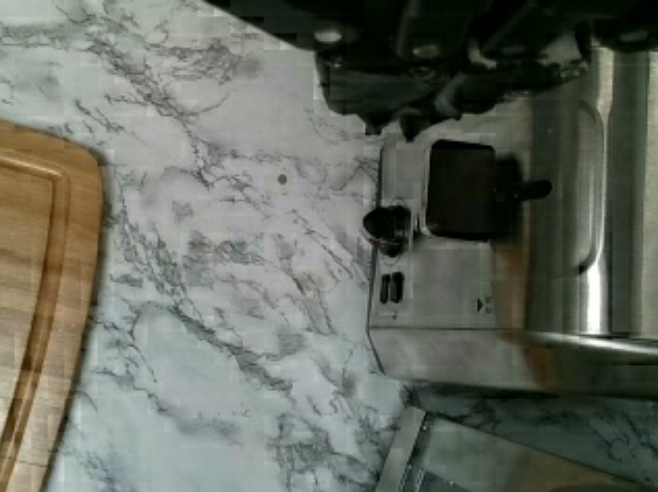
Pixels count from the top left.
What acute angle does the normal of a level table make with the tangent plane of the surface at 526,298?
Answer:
around 28 deg
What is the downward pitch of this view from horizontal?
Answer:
around 72 deg
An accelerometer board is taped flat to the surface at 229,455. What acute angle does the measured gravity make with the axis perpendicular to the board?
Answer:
around 0 deg
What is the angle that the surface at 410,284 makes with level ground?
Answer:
around 87 deg
